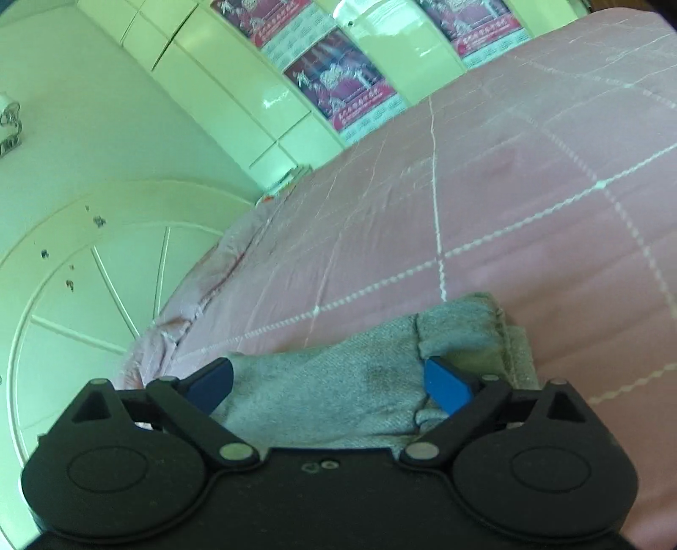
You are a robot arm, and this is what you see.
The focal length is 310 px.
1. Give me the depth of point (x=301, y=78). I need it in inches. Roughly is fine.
54 in.
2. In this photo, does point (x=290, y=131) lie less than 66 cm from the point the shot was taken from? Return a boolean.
false
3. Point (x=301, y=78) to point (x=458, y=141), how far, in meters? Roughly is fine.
roughly 1.33 m
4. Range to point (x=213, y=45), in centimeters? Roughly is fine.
Roughly 128 cm from the viewpoint.
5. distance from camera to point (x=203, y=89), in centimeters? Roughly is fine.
It's about 148 cm away.
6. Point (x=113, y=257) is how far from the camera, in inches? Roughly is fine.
Approximately 40 in.
